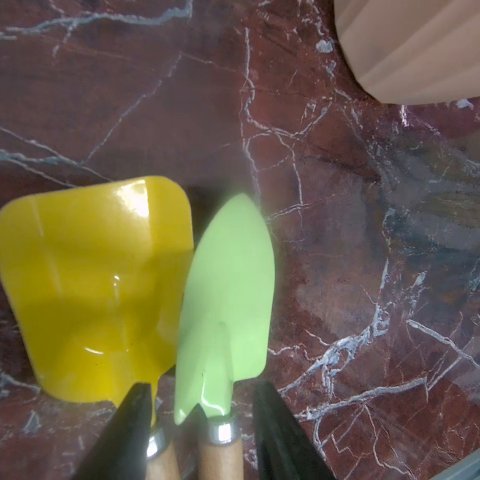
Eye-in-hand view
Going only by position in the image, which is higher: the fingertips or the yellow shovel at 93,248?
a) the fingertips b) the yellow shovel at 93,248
b
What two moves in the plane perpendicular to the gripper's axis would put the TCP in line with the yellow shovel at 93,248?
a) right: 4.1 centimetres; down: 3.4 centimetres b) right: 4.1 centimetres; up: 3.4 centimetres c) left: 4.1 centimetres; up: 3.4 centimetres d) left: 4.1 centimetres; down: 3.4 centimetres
c
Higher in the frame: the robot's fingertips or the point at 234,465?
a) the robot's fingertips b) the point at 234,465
a
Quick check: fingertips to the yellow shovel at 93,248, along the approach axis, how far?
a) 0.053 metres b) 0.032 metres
b
